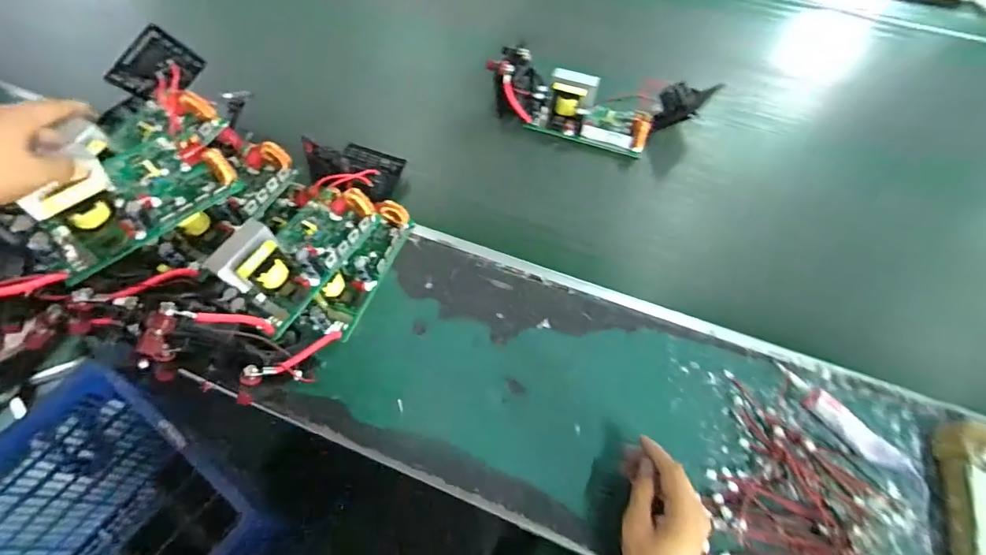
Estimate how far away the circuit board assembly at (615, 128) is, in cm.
71.3
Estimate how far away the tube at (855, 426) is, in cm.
45.5
